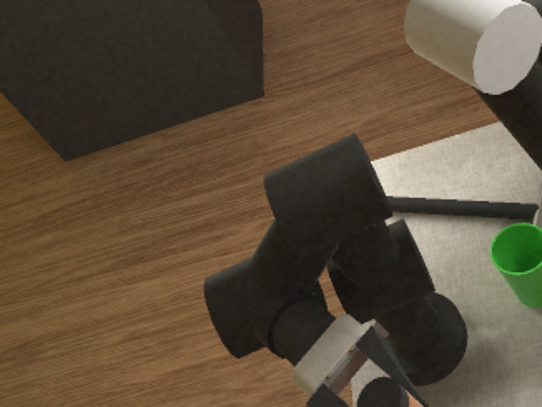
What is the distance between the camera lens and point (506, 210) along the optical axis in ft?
4.24

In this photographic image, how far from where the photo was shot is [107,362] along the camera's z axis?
270.3 centimetres

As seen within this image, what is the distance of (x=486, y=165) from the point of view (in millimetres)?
1386

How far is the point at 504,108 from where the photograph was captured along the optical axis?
0.74m

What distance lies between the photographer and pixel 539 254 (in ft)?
3.93

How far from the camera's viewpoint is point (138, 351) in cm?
267.8

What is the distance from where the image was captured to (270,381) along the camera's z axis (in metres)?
2.42

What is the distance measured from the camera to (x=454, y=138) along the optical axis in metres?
1.45
